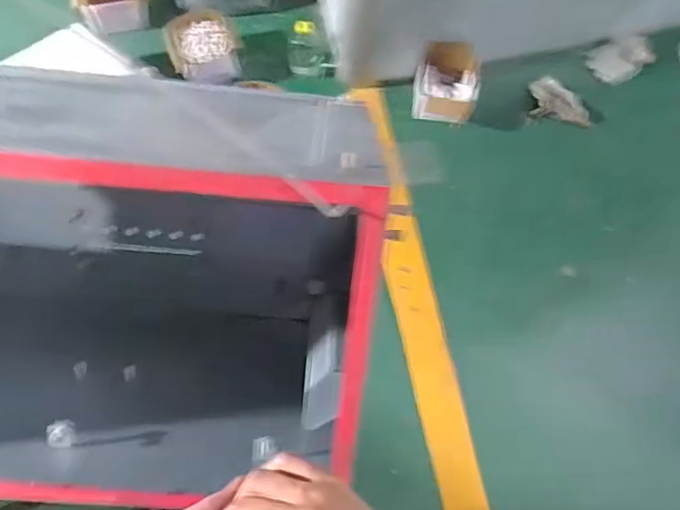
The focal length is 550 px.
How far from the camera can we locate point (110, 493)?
46.1 cm

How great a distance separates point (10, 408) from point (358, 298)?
627mm

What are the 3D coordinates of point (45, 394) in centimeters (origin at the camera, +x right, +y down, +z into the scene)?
(-41.3, 19.5, 76.5)

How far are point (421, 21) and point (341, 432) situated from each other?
1.238 m

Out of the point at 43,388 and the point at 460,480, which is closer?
the point at 43,388

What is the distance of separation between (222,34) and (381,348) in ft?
2.912

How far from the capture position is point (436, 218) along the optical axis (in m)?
1.378

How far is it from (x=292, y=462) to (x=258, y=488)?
2.6 cm

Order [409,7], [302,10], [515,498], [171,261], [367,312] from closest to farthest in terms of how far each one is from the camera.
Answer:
[367,312] → [171,261] → [515,498] → [409,7] → [302,10]

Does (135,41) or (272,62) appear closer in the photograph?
(135,41)

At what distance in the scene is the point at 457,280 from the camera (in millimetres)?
1323

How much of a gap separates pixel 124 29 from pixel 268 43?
15.16 inches

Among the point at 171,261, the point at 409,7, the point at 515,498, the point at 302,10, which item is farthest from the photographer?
the point at 302,10

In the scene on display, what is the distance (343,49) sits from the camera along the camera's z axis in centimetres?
147.2

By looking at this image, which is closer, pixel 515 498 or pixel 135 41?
pixel 515 498

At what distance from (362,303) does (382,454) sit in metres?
0.992

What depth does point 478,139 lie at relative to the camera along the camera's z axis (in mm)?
1381

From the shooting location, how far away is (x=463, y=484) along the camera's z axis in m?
1.225

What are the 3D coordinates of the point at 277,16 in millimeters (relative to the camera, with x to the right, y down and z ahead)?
(-177, -678, 1548)

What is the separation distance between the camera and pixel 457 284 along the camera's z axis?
132.1 centimetres

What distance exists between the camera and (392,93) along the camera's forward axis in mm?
1479

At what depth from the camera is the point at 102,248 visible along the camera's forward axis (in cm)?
69.4

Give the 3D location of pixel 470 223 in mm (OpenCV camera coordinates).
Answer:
(311, -76, 1299)
